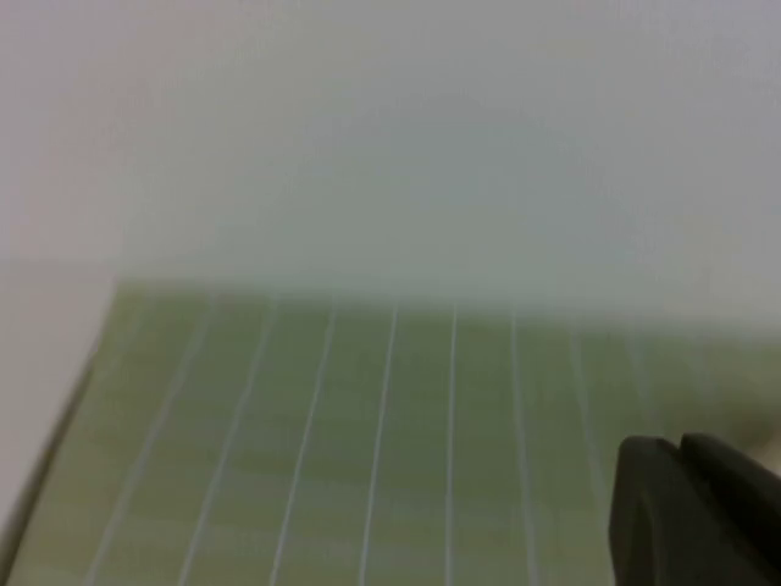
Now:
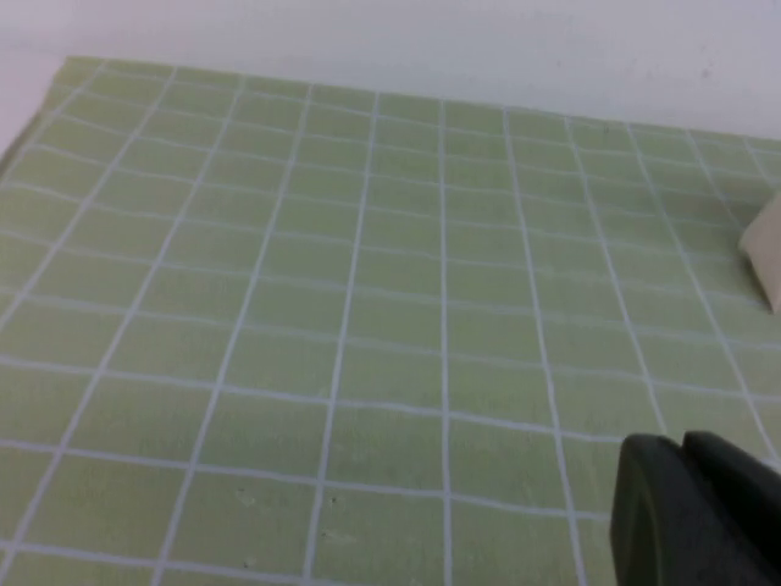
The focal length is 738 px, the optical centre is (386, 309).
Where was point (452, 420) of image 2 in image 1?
out of view
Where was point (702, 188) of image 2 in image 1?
hidden
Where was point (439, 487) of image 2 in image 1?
out of view
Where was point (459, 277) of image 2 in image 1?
out of view
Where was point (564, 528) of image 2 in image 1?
out of view
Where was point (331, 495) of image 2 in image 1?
out of view
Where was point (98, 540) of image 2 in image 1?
out of view
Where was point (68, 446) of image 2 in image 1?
out of view
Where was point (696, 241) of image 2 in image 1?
hidden
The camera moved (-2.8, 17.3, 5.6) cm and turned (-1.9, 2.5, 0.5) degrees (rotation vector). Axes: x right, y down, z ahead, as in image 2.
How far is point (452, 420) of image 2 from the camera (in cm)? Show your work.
Same point in image 1: out of view, so can't triangulate
Depth ≈ 31.1 cm
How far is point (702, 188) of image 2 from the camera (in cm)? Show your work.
Same point in image 1: hidden, so can't triangulate
Depth ≈ 51.5 cm
